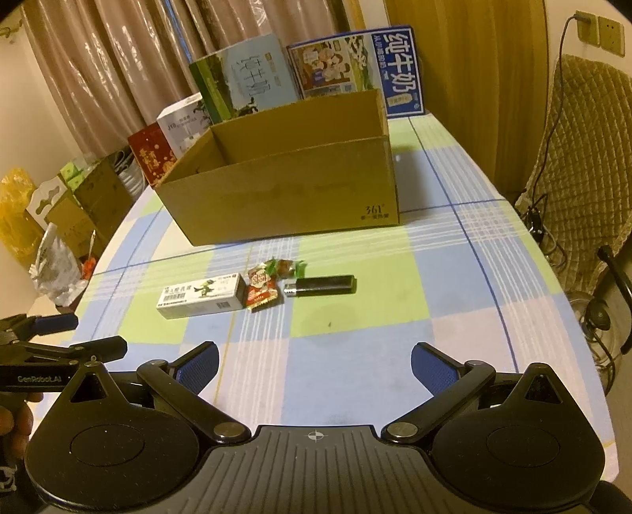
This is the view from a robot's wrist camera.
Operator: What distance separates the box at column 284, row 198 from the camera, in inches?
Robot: About 14.6 inches from the camera.
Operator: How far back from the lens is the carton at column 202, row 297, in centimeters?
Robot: I'd say 35.2 centimeters.
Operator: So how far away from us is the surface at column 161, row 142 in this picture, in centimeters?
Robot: That's 63.4 centimeters.
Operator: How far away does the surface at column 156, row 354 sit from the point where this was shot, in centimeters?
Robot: The surface at column 156, row 354 sits about 34.0 centimeters away.
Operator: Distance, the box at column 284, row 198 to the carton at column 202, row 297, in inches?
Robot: Close to 6.4 inches.
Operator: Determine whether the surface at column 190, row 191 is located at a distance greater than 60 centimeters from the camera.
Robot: no
